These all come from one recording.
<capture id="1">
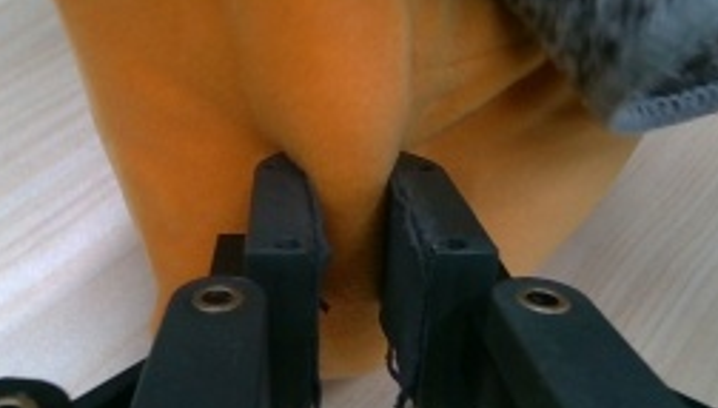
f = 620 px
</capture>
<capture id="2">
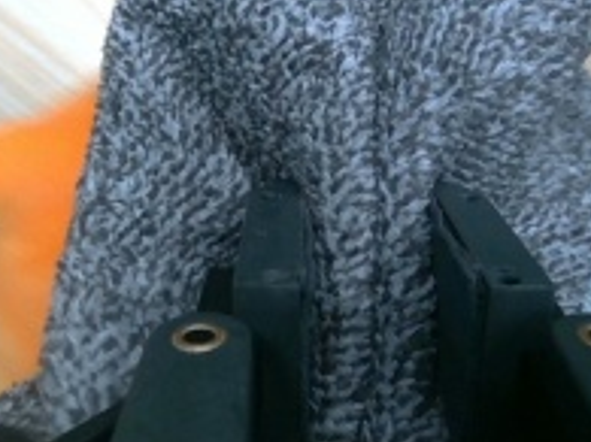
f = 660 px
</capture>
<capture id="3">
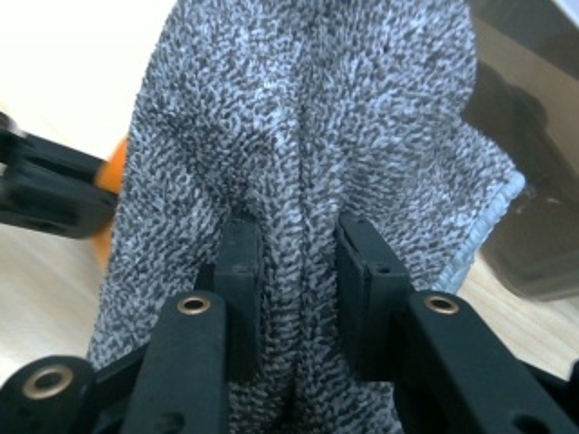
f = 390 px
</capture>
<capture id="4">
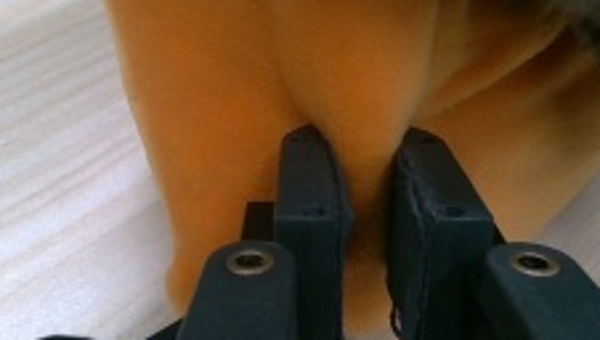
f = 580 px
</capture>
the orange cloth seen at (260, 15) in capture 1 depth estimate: 10.2cm
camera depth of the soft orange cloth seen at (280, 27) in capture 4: 8.9cm
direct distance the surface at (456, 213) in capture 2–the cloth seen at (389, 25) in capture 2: 3.0cm
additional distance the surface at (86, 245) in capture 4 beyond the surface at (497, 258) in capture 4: 8.3cm
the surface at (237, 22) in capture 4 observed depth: 9.2cm
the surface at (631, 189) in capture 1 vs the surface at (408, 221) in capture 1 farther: the surface at (631, 189) in capture 1
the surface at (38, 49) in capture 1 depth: 19.4cm
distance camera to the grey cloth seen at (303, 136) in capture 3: 8.4cm
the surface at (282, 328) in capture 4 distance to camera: 6.2cm
